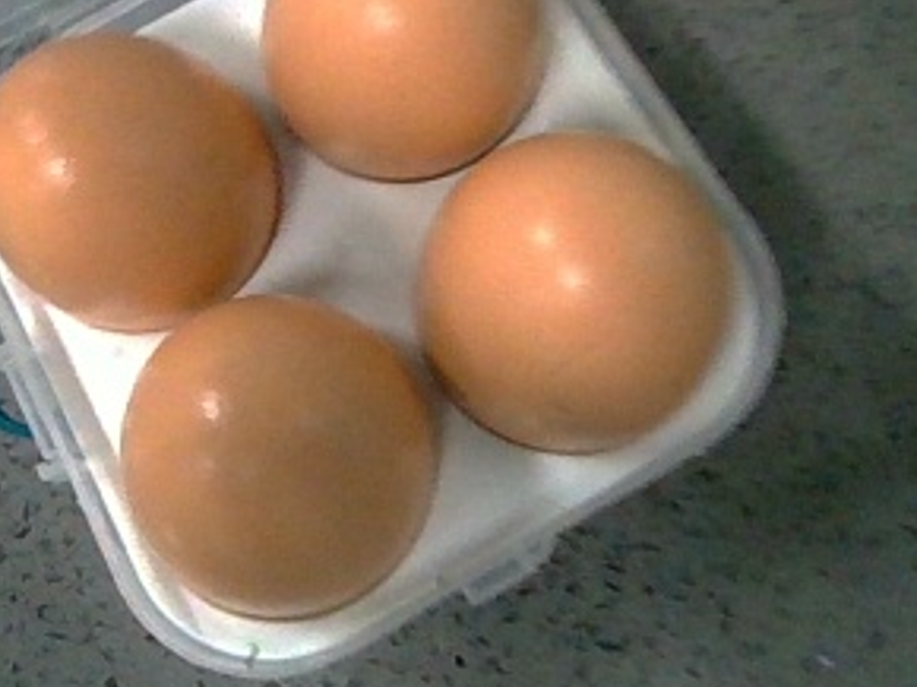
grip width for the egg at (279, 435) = 4.0 centimetres
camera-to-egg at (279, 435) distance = 14.9 centimetres
